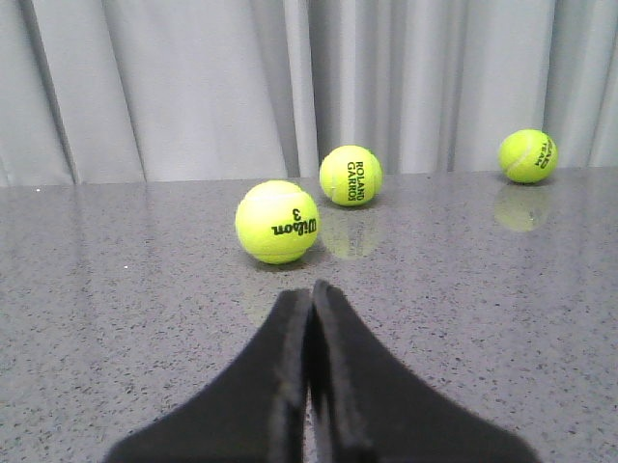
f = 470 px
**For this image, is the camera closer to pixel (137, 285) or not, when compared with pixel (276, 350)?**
no

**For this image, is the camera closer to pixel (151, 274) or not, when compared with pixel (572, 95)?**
yes

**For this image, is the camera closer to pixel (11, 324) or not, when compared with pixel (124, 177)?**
yes

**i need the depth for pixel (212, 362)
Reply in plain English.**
Maybe 10.8 inches.

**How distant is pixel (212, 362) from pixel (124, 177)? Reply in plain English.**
Around 18.2 inches.

